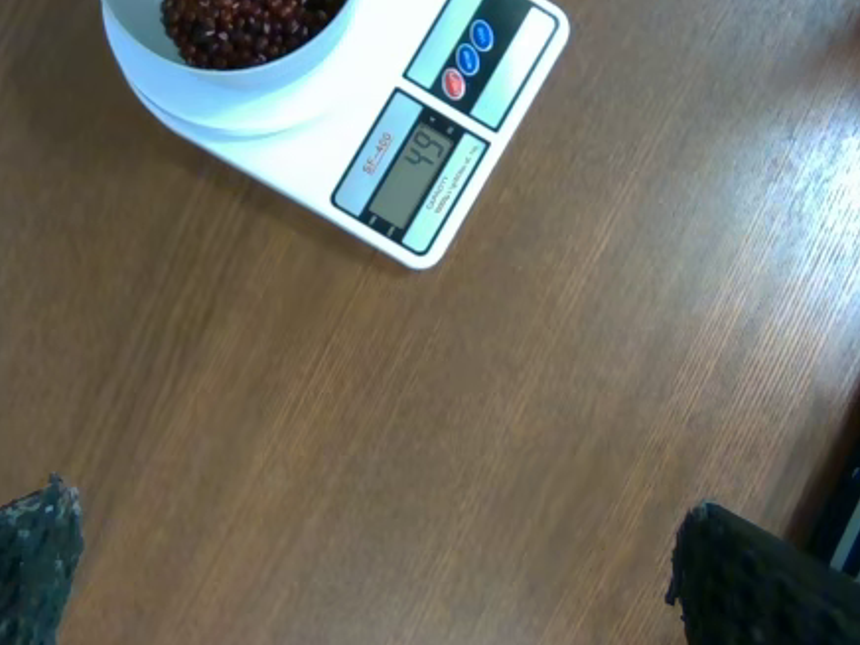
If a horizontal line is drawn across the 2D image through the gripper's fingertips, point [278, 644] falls below it.
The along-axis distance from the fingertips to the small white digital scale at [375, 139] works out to 25.4 centimeters.
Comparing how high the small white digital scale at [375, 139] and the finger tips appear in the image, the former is higher.
